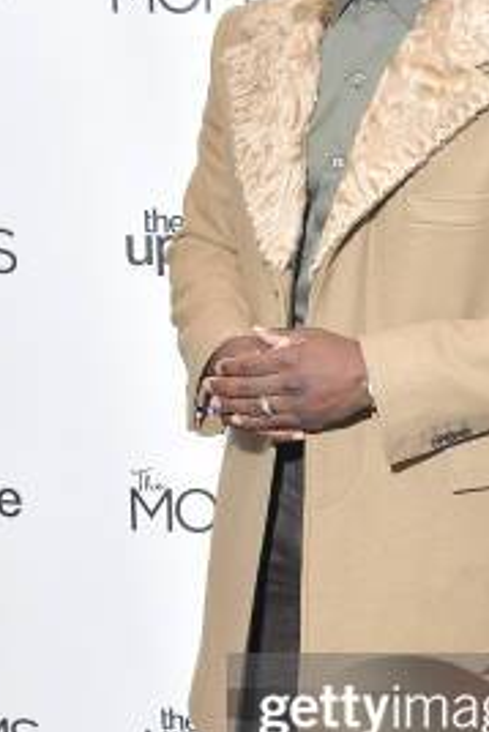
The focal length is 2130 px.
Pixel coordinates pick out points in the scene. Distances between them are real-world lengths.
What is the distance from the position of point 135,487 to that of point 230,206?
68 cm

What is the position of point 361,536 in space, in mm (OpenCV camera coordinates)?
(132, 192, 2391)

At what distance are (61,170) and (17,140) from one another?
0.08 meters

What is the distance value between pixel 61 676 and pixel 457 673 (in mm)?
972

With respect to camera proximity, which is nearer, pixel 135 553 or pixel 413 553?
pixel 413 553

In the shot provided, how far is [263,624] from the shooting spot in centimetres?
254

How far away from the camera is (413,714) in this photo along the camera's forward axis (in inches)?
95.6

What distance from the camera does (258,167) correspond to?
243 centimetres

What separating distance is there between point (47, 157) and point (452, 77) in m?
0.93

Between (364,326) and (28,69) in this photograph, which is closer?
(364,326)

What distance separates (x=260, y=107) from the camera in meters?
2.47

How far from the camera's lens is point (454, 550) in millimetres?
2387

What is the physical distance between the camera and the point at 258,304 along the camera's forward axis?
8.18 feet

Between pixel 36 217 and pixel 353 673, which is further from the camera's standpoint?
pixel 36 217

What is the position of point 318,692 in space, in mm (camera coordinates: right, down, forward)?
(86, 381, 2473)

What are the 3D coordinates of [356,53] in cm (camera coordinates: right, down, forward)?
(13, -36, 245)

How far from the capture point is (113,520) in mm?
3187

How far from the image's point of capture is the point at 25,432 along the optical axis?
126 inches

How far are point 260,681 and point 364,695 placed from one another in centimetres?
16

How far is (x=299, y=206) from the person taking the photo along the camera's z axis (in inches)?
94.5

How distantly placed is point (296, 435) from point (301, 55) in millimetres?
437
